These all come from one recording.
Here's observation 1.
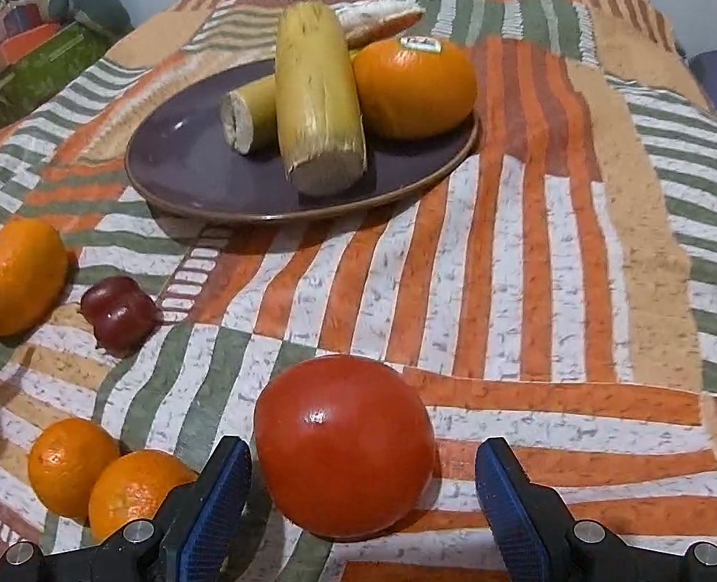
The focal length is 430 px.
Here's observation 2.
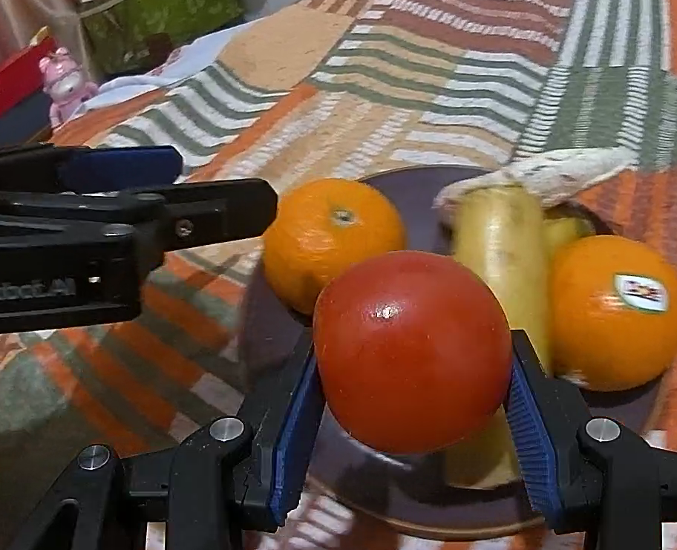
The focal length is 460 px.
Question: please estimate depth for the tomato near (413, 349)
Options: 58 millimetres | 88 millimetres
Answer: 88 millimetres

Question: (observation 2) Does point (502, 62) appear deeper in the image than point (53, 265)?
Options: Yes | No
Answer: Yes

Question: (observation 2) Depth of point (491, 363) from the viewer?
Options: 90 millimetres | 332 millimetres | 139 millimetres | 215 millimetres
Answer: 90 millimetres

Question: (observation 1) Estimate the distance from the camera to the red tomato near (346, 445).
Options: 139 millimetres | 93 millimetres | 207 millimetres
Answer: 93 millimetres

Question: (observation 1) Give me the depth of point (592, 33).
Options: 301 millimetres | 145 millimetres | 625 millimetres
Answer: 301 millimetres

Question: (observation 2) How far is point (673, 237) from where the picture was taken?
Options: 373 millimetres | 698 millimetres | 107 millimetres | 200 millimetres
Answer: 200 millimetres

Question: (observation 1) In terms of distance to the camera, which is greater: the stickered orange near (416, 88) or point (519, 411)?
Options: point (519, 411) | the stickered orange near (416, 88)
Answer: the stickered orange near (416, 88)

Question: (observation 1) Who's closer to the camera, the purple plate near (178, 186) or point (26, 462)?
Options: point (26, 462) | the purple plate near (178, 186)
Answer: point (26, 462)

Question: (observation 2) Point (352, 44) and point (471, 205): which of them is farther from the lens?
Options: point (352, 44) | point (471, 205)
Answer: point (352, 44)

